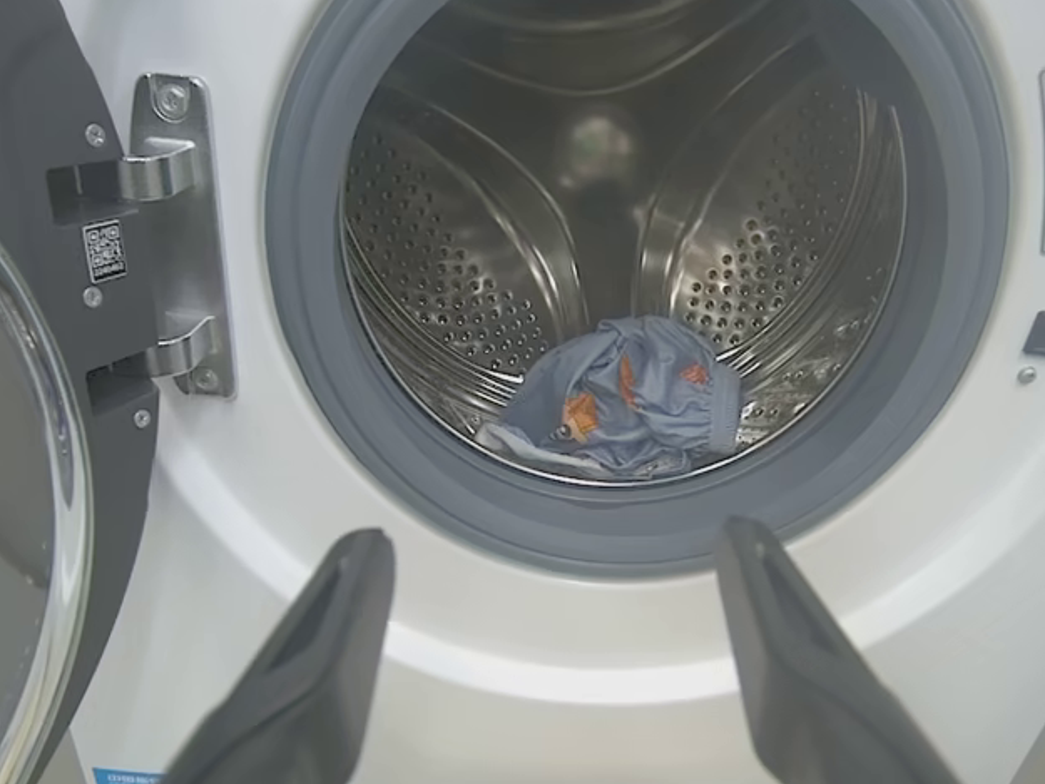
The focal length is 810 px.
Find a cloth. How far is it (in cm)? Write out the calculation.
Pixel: (626, 403)
Opposite edges: (514, 397), (741, 397)
Size in the image = 741 - 514 = 227 px
Real size ≈ 13.5 cm
Depth = focal length × real size / size in the image = 810 × 13.5 / 227 = 48.2 cm
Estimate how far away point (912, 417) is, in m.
0.379
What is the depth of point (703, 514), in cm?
42.0
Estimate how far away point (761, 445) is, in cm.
44.2
